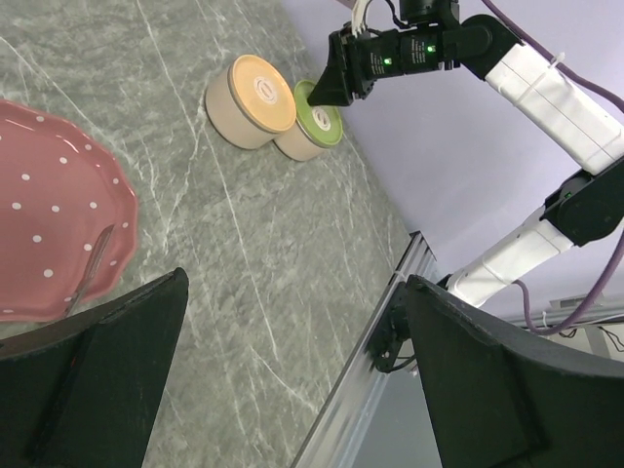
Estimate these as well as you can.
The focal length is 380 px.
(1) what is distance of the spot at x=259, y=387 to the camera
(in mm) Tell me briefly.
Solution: From where the picture was taken, the spot at x=259, y=387 is about 471 millimetres away.
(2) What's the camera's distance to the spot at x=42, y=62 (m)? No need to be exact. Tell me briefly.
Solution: From the viewpoint of this photo, the spot at x=42, y=62 is 0.39 metres away.
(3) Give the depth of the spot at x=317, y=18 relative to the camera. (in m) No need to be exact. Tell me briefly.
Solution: The spot at x=317, y=18 is at a depth of 0.79 metres.
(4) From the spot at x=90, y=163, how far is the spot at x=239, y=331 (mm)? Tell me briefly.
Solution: Straight-line distance, the spot at x=90, y=163 to the spot at x=239, y=331: 250 millimetres.
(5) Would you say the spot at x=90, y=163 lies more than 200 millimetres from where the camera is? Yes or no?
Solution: Yes
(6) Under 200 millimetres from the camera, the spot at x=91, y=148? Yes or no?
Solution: No
